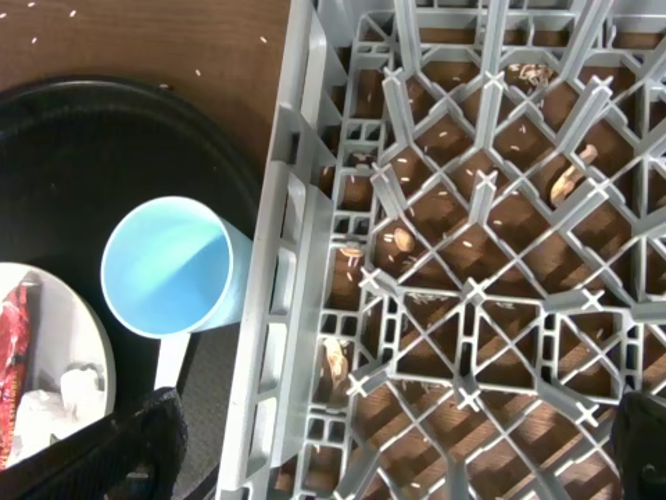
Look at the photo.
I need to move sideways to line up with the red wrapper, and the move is 11.0 in to the left.
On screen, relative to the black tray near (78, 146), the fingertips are lower.
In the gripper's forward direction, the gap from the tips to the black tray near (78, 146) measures 11.3 in.
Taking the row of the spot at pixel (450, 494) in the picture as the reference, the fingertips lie above it.
